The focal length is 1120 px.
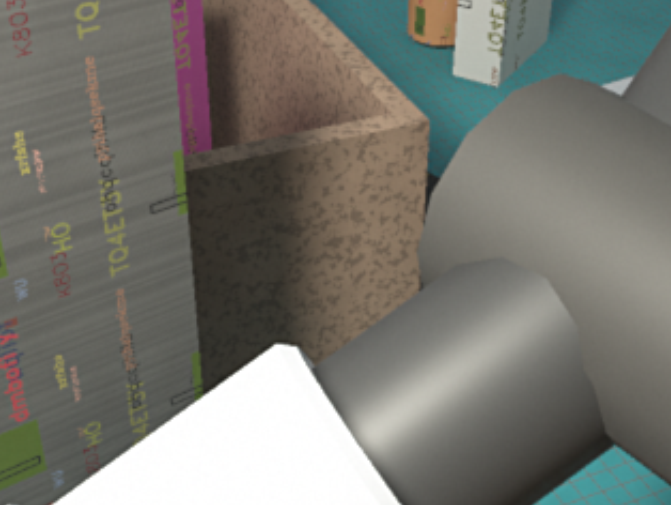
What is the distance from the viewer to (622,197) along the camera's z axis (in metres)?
0.218

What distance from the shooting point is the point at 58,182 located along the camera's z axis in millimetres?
324

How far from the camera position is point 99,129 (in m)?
0.323

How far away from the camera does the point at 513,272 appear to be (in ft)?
0.746

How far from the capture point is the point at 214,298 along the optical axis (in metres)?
0.458

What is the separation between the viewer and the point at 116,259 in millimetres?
350

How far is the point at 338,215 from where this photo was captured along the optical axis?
18.12 inches

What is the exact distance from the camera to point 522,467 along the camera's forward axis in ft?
0.729
